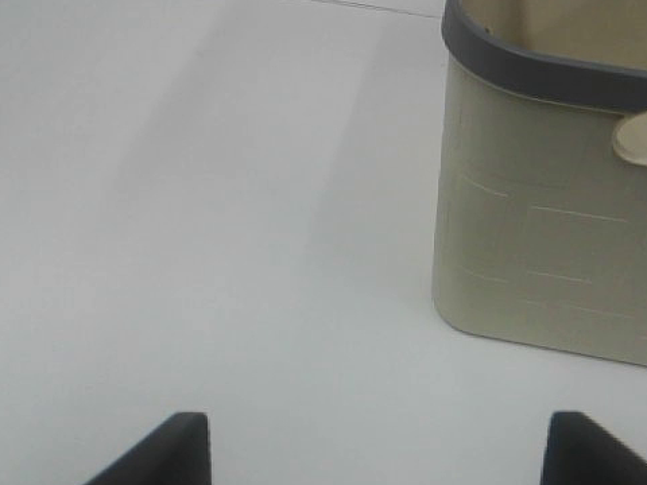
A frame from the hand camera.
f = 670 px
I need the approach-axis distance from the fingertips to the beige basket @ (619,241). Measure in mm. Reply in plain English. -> 197 mm more.
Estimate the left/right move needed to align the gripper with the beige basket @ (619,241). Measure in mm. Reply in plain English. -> Just about 117 mm to the right.
